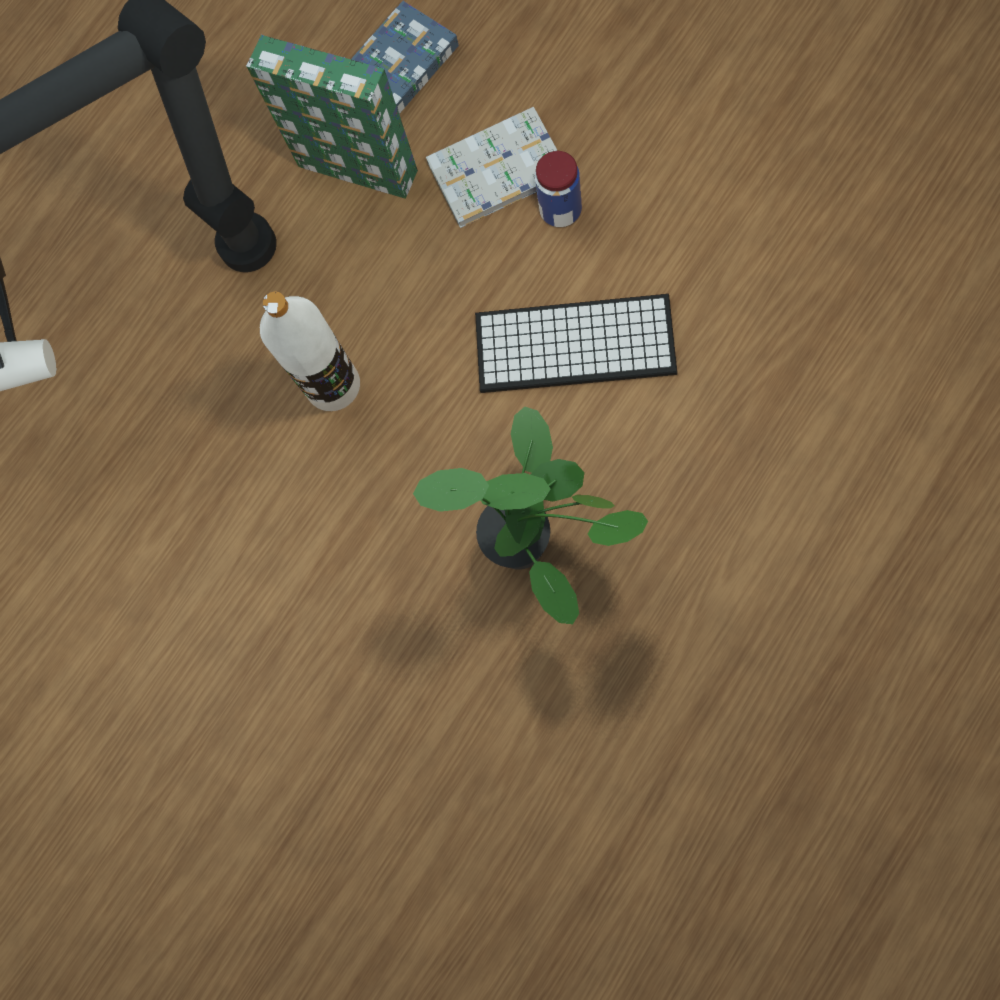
The bottle @ (309, 351) lies at a distance from the book @ (491, 166) of about 0.5 m.
Given the bottle @ (309, 351) and the book @ (491, 166), the farther one from the lens is the book.
Going straight from the surface at (372, 91) to the keyboard @ (575, 343) covers 0.5 m.
Seen from the camera, the keyboard @ (575, 343) lies at a depth of 1.7 m.
